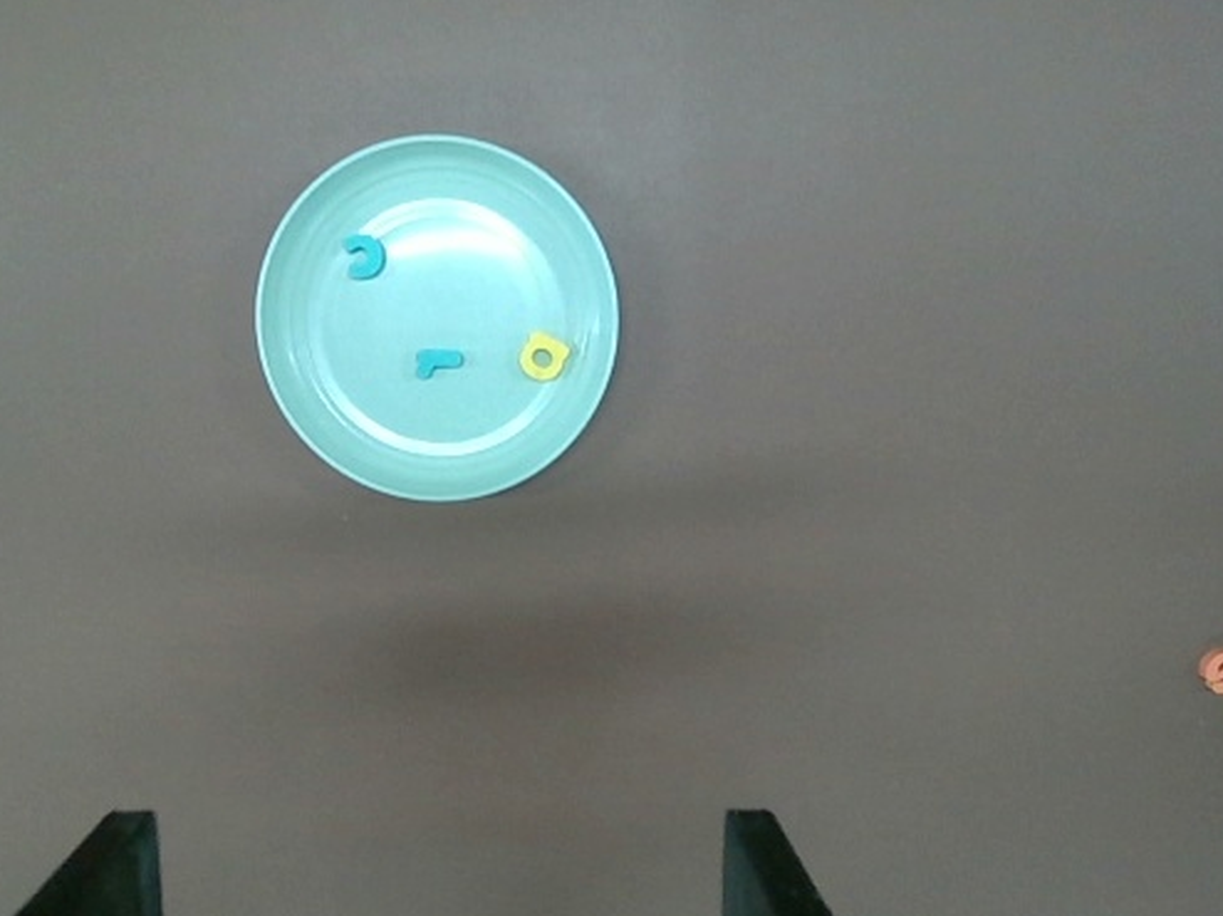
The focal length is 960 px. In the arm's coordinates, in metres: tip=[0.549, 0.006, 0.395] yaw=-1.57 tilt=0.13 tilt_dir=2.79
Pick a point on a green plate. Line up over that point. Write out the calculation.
Green plate: at (434, 295)
Spot straight below the gripper: (517, 437)
Gap right in the image: about -0.045 m
Gap up in the image: about 0.080 m
Image right, in the arm's axes = (cos(yaw), sin(yaw)) = (cos(-1.57), sin(-1.57)) = (0.001, -1.000)
Image up, in the arm's axes = (-sin(yaw), cos(yaw)) = (1.000, 0.001)
Move = gap right * image right + gap up * image up = -0.045 * (0.001, -1.000) + 0.080 * (1.000, 0.001) = (0.080, 0.045) m
Target = tip + move = (0.549, 0.006) + (0.080, 0.045) = (0.629, 0.051) m
Distance to move = sqrt(0.080^2 + 0.045^2) = 0.092 m
Lined up to begin with (within 0.02 m)? 0.092 >= 0.02, so no
